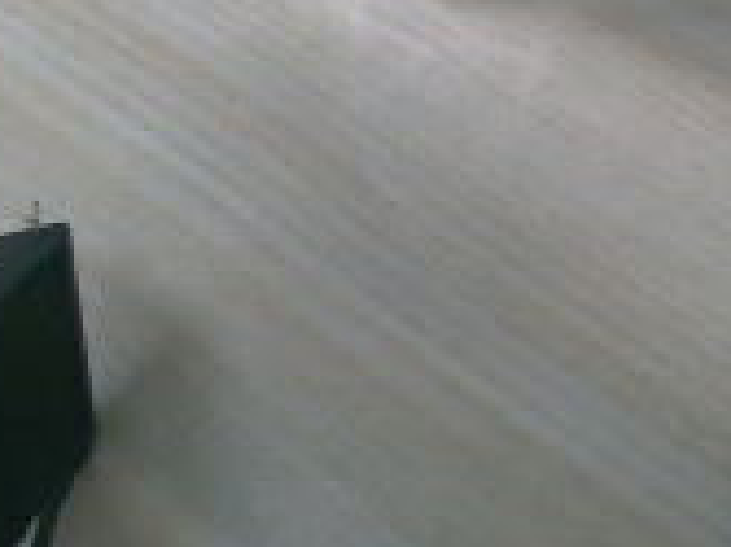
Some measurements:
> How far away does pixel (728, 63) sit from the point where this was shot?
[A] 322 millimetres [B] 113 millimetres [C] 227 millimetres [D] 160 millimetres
B
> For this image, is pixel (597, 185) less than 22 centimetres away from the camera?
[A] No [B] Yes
B
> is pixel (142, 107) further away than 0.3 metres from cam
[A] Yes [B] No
B
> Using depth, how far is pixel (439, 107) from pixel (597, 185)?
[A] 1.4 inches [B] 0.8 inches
B
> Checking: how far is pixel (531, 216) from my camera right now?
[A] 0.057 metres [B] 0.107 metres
B
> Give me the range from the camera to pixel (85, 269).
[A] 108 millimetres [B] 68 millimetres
A
